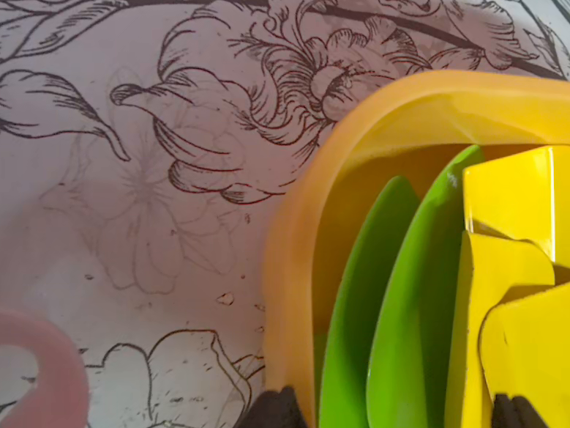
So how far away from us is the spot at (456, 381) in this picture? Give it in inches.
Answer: Roughly 4.8 inches.
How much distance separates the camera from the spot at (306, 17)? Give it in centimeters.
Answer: 17.5 centimeters, roughly.
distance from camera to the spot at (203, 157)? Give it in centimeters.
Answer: About 16.5 centimeters from the camera.
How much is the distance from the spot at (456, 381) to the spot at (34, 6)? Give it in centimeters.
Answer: My estimate is 15.0 centimeters.
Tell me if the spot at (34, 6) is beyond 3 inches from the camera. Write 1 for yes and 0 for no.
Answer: 1
